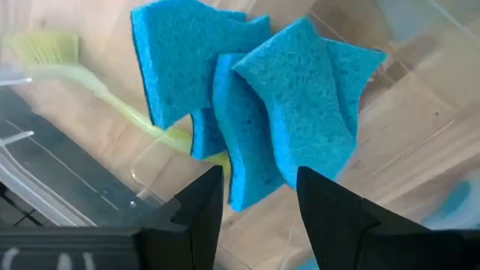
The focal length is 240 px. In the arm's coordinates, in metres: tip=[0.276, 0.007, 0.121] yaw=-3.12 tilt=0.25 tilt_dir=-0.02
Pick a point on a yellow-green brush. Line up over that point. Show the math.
Yellow-green brush: pixel (46, 49)
Spot straight below the gripper: (275, 145)
Gap right in the picture ≈ -0.266 m
Gap up in the picture ≈ 0.058 m
Picture right, in the arm's axes = (cos(yaw), sin(yaw)) = (cos(-3.12), sin(-3.12)) = (-1.000, -0.022)
Picture up, in the arm's axes = (-sin(yaw), cos(yaw)) = (0.022, -1.000)
Move = gap right * picture right + gap up * picture up = -0.266 * (-1.000, -0.022) + 0.058 * (0.022, -1.000) = (0.267, -0.052) m
Target = tip + move = (0.276, 0.007) + (0.267, -0.052) = (0.543, -0.045) m
Length of the move = sqrt(0.267^2 + (-0.052)^2) = 0.272 m
Already lined up (within 0.02 m)? 0.272 >= 0.02, so no
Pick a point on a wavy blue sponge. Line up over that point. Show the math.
Wavy blue sponge: pixel (289, 71)
Spot straight below the gripper: (275, 145)
Gap right in the picture ≈ 0.005 m
Gap up in the picture ≈ 0.043 m
Picture right, in the arm's axes = (cos(yaw), sin(yaw)) = (cos(-3.12), sin(-3.12)) = (-1.000, -0.022)
Picture up, in the arm's axes = (-sin(yaw), cos(yaw)) = (0.022, -1.000)
Move = gap right * picture right + gap up * picture up = 0.005 * (-1.000, -0.022) + 0.043 * (0.022, -1.000) = (-0.004, -0.043) m
Target = tip + move = (0.276, 0.007) + (-0.004, -0.043) = (0.272, -0.036) m
Length of the move = sqrt((-0.004)^2 + (-0.043)^2) = 0.043 m
Already lined up (within 0.02 m)? 0.043 >= 0.02, so no
